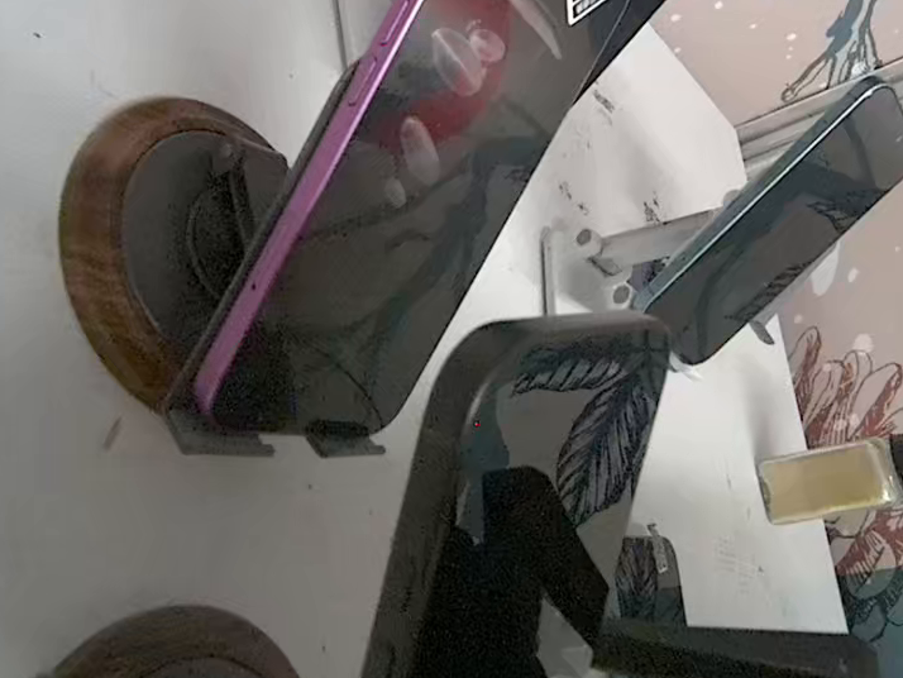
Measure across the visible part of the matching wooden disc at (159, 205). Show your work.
Actual size ≈ 7.7 cm
Endpoints: (87, 340), (213, 106)
Apparent size = √((213 - 87)² + (340 - 106)²) = 266 px
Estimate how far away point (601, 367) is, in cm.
14.4
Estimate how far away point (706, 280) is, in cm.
39.2
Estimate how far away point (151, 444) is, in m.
0.220
